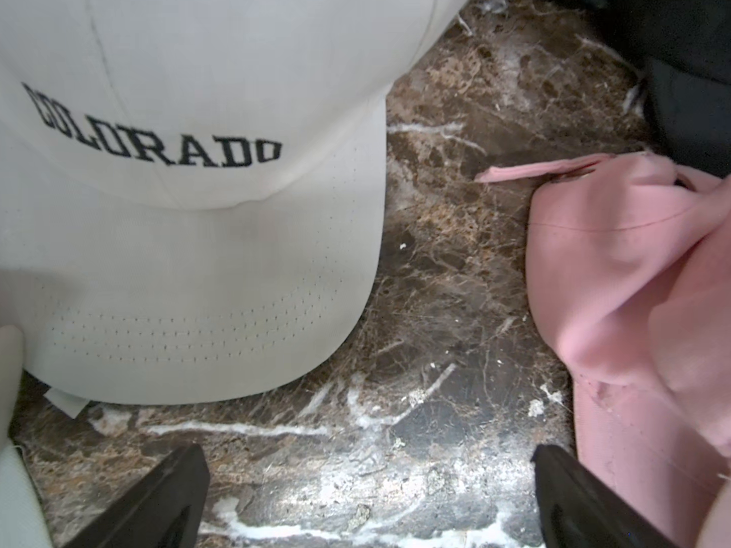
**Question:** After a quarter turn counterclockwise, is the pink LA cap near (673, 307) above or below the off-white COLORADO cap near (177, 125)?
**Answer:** above

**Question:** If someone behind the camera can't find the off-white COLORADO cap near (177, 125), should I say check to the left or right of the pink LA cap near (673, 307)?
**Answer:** left

